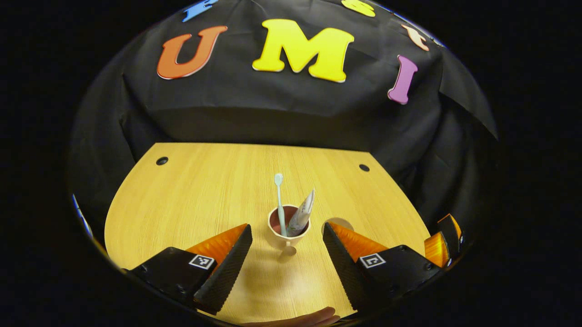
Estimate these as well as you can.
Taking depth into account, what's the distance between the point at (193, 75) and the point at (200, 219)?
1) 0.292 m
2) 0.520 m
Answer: 2)
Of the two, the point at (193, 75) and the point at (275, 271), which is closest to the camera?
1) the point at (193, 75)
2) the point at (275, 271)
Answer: 2)
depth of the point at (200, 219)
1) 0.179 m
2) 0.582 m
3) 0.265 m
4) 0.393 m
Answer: 3)
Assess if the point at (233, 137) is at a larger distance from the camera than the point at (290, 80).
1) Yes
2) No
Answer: 1)
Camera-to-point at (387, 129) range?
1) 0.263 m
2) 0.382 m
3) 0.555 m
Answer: 3)
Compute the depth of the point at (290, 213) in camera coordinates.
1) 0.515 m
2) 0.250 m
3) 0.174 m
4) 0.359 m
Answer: 2)
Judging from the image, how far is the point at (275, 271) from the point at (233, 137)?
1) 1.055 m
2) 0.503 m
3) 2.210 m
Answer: 2)
